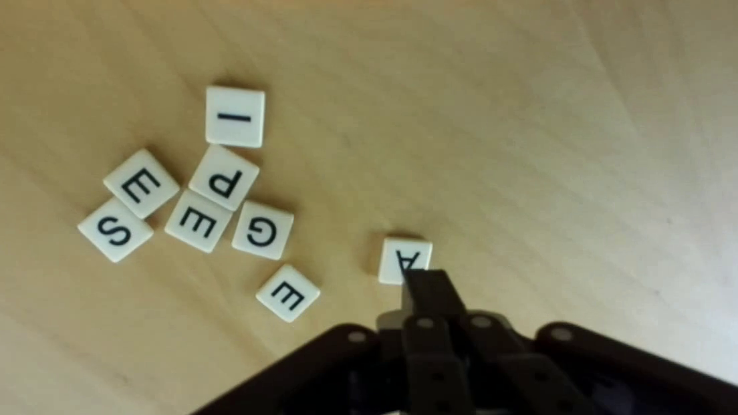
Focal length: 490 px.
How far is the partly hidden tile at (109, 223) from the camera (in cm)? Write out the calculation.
True span ≈ 1.8 cm
Opposite edges: (96, 210), (134, 249)
Apparent span = √((134 - 96)² + (249 - 210)²) = 54 px
Depth = focal length × true span / apparent span = 490 × 1.8 / 54 = 16.3 cm
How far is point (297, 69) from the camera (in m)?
0.16
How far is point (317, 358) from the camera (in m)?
0.11
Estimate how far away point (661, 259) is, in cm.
20.6
